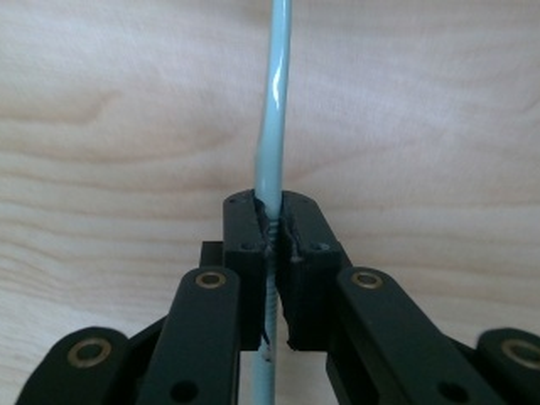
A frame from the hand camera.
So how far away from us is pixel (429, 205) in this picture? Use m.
It's 0.135 m away.
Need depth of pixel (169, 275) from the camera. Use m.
0.137 m or so.
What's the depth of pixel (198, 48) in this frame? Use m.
0.129 m or so.
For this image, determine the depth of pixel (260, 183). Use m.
Roughly 0.095 m from the viewpoint.
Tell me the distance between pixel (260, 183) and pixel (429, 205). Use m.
About 0.072 m, straight-line.
